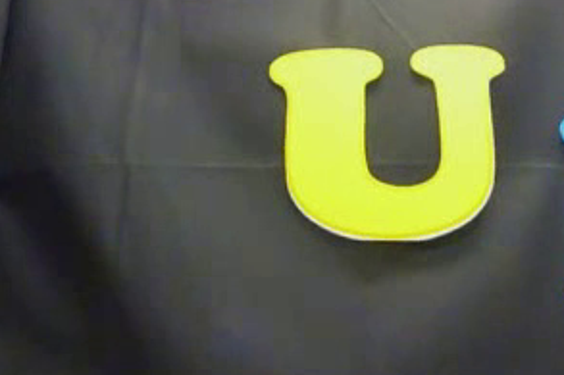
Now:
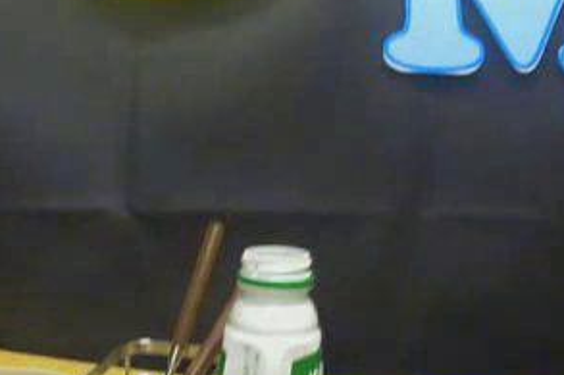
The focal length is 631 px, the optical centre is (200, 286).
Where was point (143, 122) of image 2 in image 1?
[374, 354]
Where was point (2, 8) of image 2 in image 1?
[241, 238]
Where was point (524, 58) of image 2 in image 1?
out of view
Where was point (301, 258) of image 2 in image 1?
out of view
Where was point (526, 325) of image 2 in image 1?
out of view
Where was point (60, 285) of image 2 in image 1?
out of view
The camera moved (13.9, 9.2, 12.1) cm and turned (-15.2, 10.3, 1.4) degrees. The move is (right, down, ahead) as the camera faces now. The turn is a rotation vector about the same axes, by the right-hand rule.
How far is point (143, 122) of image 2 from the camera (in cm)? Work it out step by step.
In image 1: (374, 354)
Lens distortion: too large to triangulate
Depth ≈ 66.7 cm
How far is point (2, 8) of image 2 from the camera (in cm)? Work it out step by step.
In image 1: (241, 238)
Lens distortion: too large to triangulate
Depth ≈ 65.7 cm
